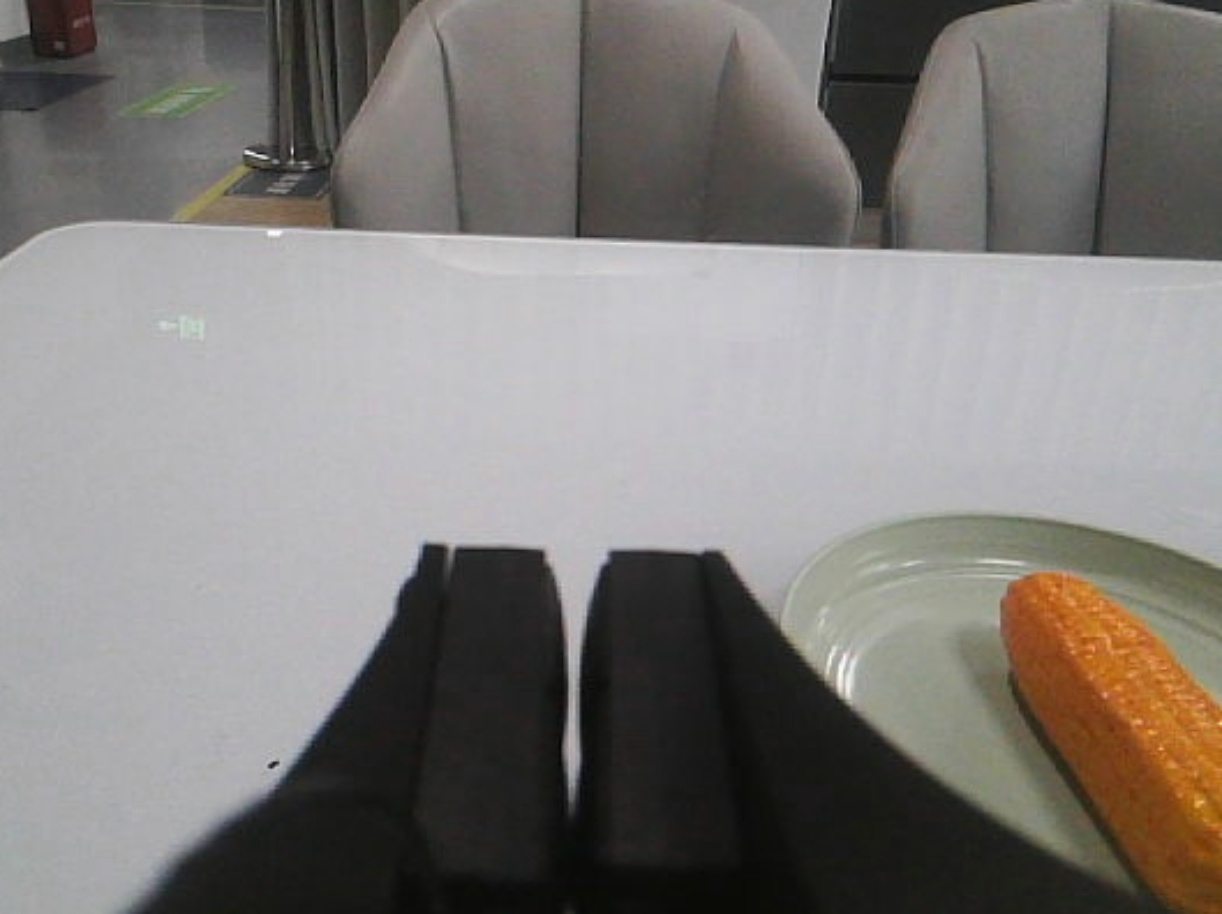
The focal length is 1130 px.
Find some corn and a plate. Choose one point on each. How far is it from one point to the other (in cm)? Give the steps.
Corn: at (1200, 808), depth ≈ 29.3 cm
Plate: at (890, 610), depth ≈ 41.7 cm
Offset in the image plane ≈ 5.1 cm
Depth offset = 41.7 - 29.3 = 12.4 cm
Total distance = √(offset in the image plane² + depth offset²) = √(5.1² + 12.4²) = 13.4 cm
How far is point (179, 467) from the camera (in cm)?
52.2
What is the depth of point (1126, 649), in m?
0.346
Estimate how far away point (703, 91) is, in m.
1.100
